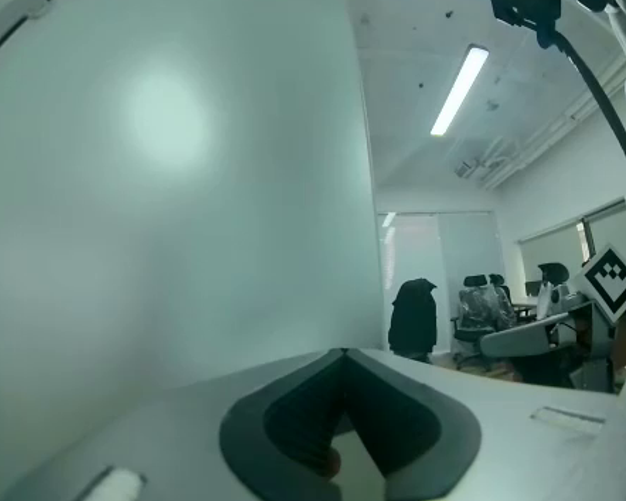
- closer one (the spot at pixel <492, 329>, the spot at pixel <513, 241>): the spot at pixel <492, 329>
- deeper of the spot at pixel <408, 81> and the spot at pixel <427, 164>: the spot at pixel <427, 164>
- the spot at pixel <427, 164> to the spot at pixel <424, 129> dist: 3ft
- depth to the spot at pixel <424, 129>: 8ft
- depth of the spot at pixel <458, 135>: 8ft
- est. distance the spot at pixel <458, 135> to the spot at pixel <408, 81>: 4ft
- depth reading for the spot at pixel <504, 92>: 5ft
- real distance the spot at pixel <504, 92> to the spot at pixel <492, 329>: 9ft
